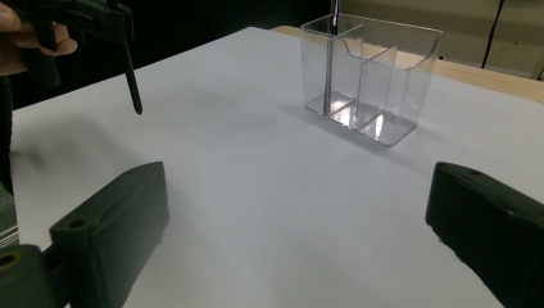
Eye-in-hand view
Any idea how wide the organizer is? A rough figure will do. approximately 5 inches
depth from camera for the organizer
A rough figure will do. approximately 10 inches
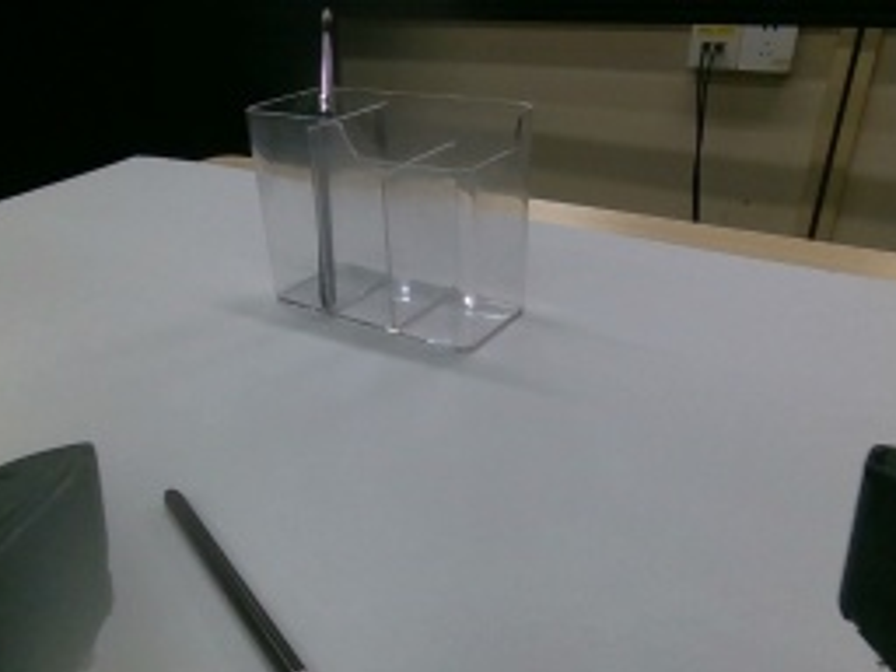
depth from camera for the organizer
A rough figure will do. approximately 13 inches
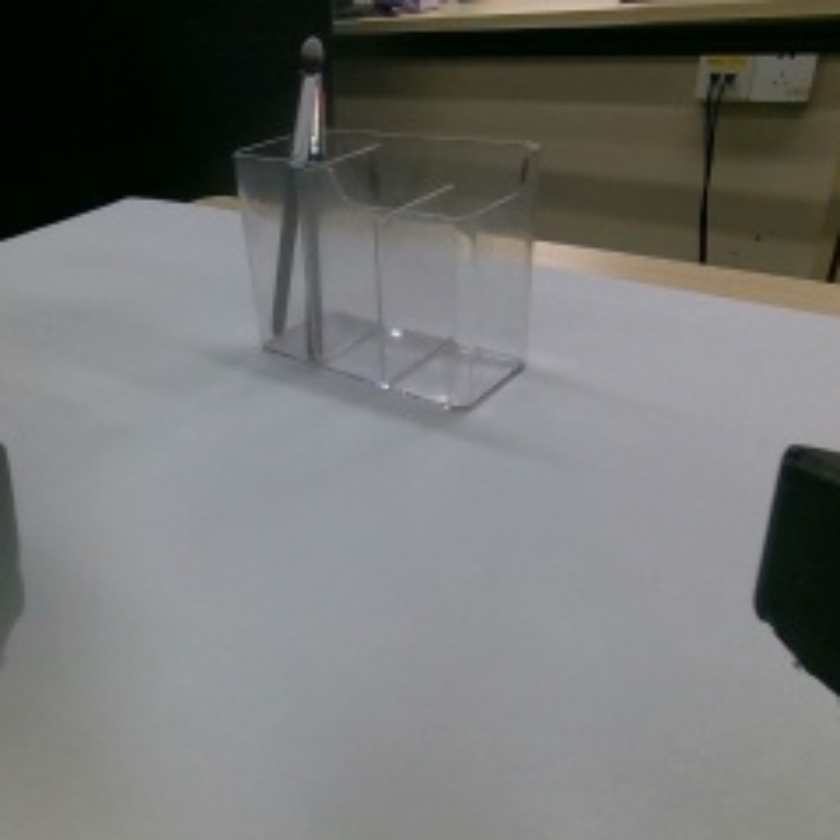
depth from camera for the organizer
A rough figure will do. approximately 12 inches
